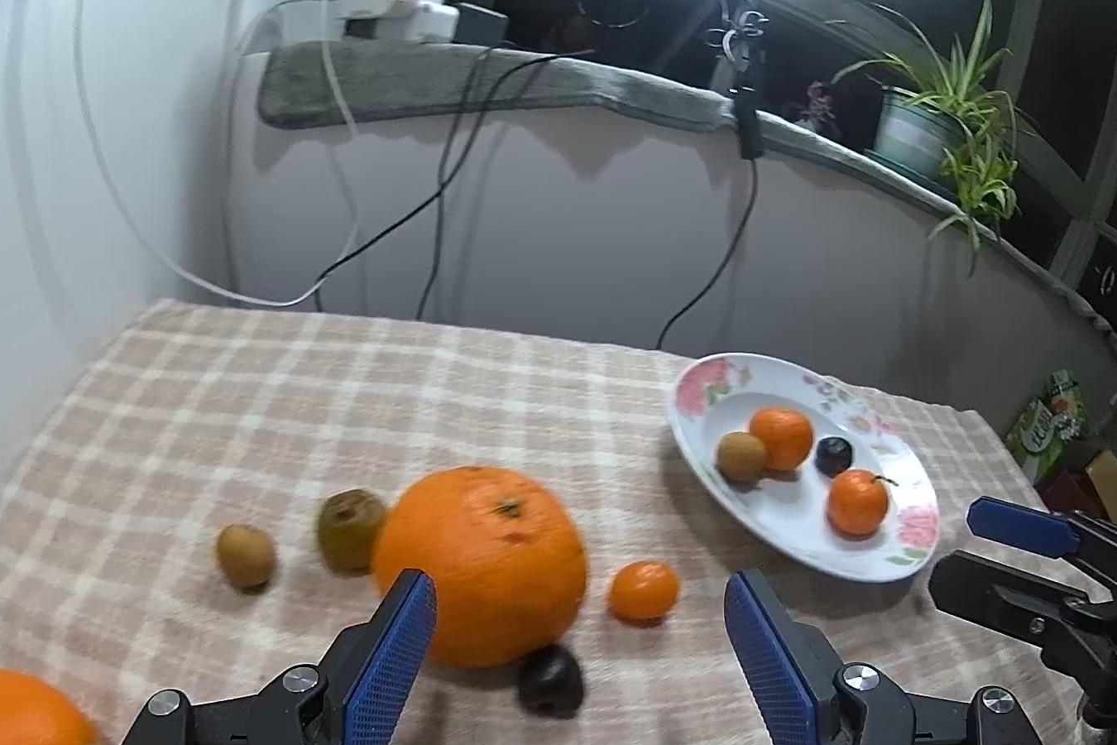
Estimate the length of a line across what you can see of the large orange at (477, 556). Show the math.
True span ≈ 7.0 cm
Edge pixels: (417, 482), (548, 645)
Span in the image = sqrt((548 - 417)^2 + (645 - 482)^2) = 209 px
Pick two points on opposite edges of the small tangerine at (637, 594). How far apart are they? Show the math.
True span ≈ 2.9 cm
Edge pixels: (607, 594), (679, 594)
Span in the image = 679 - 607 = 72 px
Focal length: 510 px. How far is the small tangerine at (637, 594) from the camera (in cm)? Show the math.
Distance from the camera = focal length * true span / span in the image = 510 * 2.9 / 72 = 20.5 cm
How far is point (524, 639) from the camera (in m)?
0.152
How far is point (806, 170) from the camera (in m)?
0.419
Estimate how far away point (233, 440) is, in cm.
22.1
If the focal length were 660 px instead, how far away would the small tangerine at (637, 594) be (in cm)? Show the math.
Distance from the camera = focal length * true span / span in the image = 660 * 2.9 / 72 = 26.6 cm
